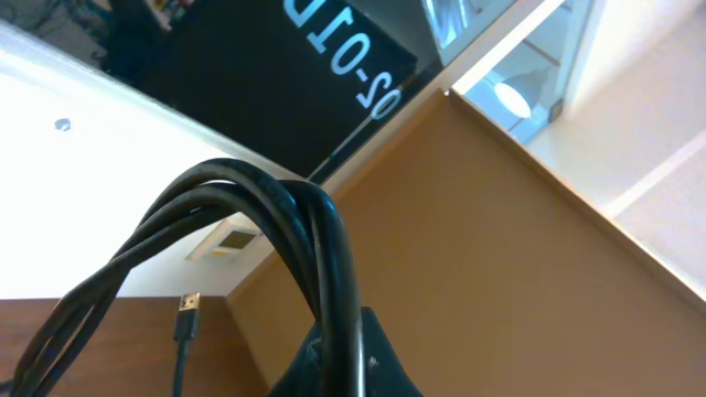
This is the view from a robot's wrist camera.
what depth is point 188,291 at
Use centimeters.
about 84.8 cm
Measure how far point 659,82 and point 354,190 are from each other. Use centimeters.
about 158.0 cm
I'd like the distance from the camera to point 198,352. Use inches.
about 30.4 in
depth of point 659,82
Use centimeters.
about 156.6 cm
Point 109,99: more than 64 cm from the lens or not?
no
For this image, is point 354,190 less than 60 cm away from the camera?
no
